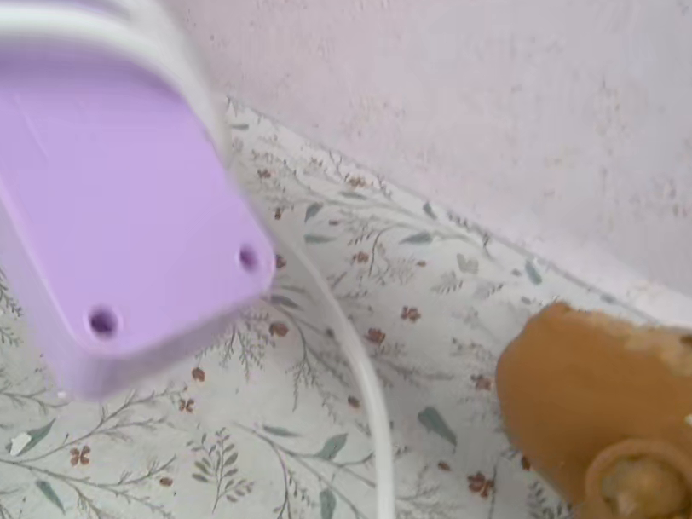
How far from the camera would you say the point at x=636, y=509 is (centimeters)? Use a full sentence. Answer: The camera depth at the point at x=636, y=509 is 28.6 centimetres.
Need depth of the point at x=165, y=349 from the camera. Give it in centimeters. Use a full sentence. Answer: Along the camera's viewing axis, the point at x=165, y=349 is 11.0 centimetres out.
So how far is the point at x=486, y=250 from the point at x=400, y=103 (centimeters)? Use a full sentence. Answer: The distance of the point at x=486, y=250 from the point at x=400, y=103 is about 16.7 centimetres.
